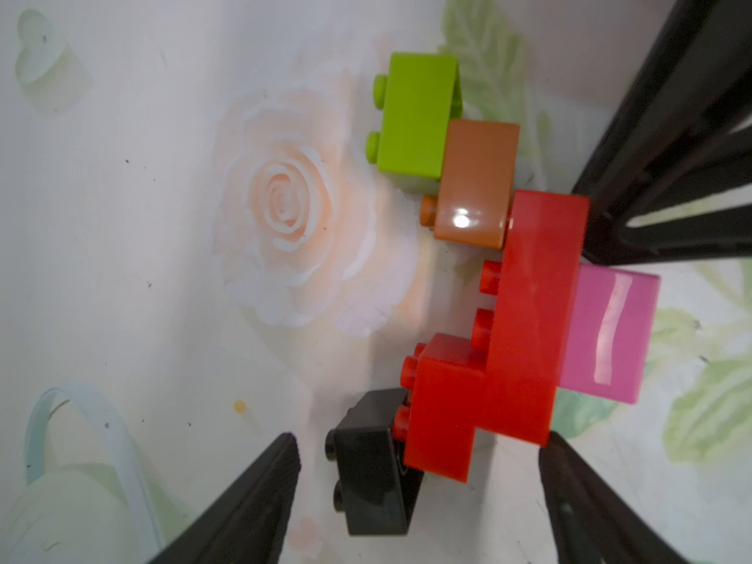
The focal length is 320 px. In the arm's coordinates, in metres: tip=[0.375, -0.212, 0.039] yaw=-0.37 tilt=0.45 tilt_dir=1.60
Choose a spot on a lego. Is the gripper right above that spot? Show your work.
Lego: at (531, 317)
Going straight down, the gripper lands at: (423, 447)
Error right in the image ≈ 0.031 m
Error up in the image ≈ 0.039 m
Image right, in the arm's axes = (cos(yaw), sin(yaw)) = (cos(-0.37), sin(-0.37)) = (0.932, -0.362)
Image up, in the arm's axes = (-sin(yaw), cos(yaw)) = (0.362, 0.932)
Move = error right * image right + error up * image up = 0.031 * (0.932, -0.362) + 0.039 * (0.362, 0.932) = (0.043, 0.025) m
Target = tip + move = (0.375, -0.212) + (0.043, 0.025) = (0.418, -0.187) m
Length of the move = sqrt(0.043^2 + 0.025^2) = 0.050 m
Lined up (within 0.02 m)? 0.050 >= 0.02, so no
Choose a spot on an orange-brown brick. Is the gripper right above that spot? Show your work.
Orange-brown brick: at (473, 186)
Going straight down, the gripper lands at: (423, 447)
Error right in the image ≈ 0.015 m
Error up in the image ≈ 0.074 m
Image right, in the arm's axes = (cos(yaw), sin(yaw)) = (cos(-0.37), sin(-0.37)) = (0.932, -0.362)
Image up, in the arm's axes = (-sin(yaw), cos(yaw)) = (0.362, 0.932)
Move = error right * image right + error up * image up = 0.015 * (0.932, -0.362) + 0.074 * (0.362, 0.932) = (0.041, 0.064) m
Target = tip + move = (0.375, -0.212) + (0.041, 0.064) = (0.416, -0.148) m
Length of the move = sqrt(0.041^2 + 0.064^2) = 0.076 m
Lined up (within 0.02 m)? 0.076 >= 0.02, so no
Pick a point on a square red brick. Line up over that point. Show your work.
Square red brick: at (444, 415)
Going straight down, the gripper lands at: (423, 447)
Error right in the image ≈ 0.007 m
Error up in the image ≈ 0.010 m
Image right, in the arm's axes = (cos(yaw), sin(yaw)) = (cos(-0.37), sin(-0.37)) = (0.932, -0.362)
Image up, in the arm's axes = (-sin(yaw), cos(yaw)) = (0.362, 0.932)
Move = error right * image right + error up * image up = 0.007 * (0.932, -0.362) + 0.010 * (0.362, 0.932) = (0.010, 0.007) m
Target = tip + move = (0.375, -0.212) + (0.010, 0.007) = (0.385, -0.205) m
Length of the move = sqrt(0.010^2 + 0.007^2) = 0.012 m
Lined up before moving (within 0.02 m)? 0.012 < 0.02, so yes
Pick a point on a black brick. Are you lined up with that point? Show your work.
Black brick: at (371, 478)
Going straight down, the gripper lands at: (423, 447)
Error right in the image ≈ -0.018 m
Error up in the image ≈ -0.012 m
Image right, in the arm's axes = (cos(yaw), sin(yaw)) = (cos(-0.37), sin(-0.37)) = (0.932, -0.362)
Image up, in the arm's axes = (-sin(yaw), cos(yaw)) = (0.362, 0.932)
Move = error right * image right + error up * image up = -0.018 * (0.932, -0.362) + (-0.012) * (0.362, 0.932) = (-0.021, -0.005) m
Target = tip + move = (0.375, -0.212) + (-0.021, -0.005) = (0.354, -0.217) m
Length of the move = sqrt((-0.021)^2 + (-0.005)^2) = 0.022 m
Lined up (within 0.02 m)? 0.022 >= 0.02, so no
